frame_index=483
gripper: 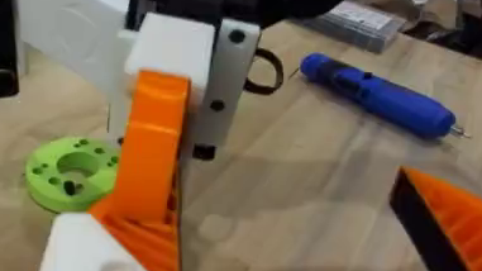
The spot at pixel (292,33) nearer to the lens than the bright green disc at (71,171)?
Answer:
no
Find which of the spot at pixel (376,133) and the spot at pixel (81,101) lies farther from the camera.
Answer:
the spot at pixel (376,133)
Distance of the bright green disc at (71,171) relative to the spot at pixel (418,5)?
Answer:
~1393 mm
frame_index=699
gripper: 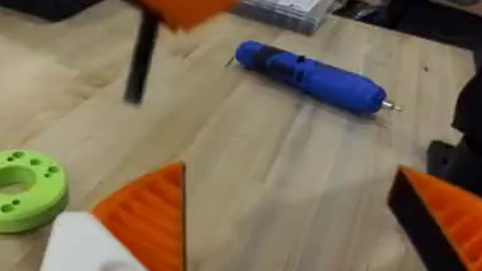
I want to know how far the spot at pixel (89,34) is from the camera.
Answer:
~671 mm
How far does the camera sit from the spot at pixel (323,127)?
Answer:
~579 mm
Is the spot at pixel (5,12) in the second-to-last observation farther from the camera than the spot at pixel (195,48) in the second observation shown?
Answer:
no
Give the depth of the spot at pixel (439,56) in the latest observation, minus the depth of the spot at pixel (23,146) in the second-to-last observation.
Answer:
427 mm
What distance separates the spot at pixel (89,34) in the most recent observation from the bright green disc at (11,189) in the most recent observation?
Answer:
~354 mm
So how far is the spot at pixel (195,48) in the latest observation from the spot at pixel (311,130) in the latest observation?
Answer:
~239 mm
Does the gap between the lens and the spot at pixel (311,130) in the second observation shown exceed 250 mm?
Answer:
yes
